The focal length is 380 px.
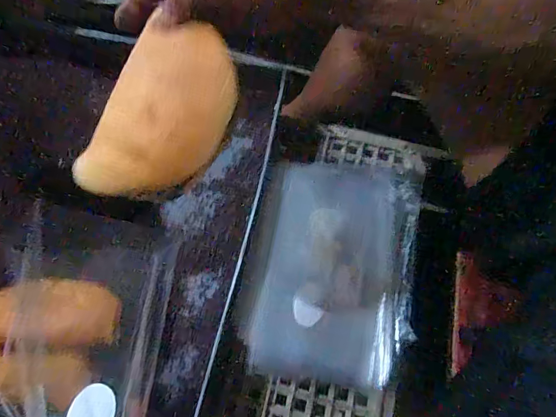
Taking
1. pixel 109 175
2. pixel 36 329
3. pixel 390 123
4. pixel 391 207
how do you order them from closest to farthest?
pixel 109 175
pixel 36 329
pixel 391 207
pixel 390 123

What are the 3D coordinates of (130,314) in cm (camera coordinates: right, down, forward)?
(-17.1, 12.3, 44.4)

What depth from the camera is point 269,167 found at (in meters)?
0.473

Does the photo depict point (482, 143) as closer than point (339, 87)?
Yes

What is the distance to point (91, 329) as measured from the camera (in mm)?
419

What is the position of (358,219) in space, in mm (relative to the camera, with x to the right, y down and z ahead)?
(97, 13, 464)

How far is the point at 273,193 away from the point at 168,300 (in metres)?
0.180

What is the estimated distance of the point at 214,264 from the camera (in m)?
0.479

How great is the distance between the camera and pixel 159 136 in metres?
0.250

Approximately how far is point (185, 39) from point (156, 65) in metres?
0.026

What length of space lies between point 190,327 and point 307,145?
0.287 m

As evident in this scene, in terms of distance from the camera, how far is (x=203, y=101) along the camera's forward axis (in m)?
0.253

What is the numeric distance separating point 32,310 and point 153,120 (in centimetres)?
28.6

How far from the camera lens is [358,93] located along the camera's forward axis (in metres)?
0.511

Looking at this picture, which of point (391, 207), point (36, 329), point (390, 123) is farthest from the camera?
point (390, 123)

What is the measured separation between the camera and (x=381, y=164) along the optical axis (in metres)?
0.530

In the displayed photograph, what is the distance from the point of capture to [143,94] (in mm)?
250

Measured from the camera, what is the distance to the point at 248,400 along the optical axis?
42.6cm

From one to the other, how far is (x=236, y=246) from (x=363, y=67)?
0.277m

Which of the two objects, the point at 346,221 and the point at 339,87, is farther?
the point at 339,87

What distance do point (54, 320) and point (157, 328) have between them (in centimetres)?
10.6

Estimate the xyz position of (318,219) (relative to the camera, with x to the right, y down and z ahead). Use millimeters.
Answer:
(49, 13, 460)

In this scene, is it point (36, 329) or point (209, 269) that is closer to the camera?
point (36, 329)
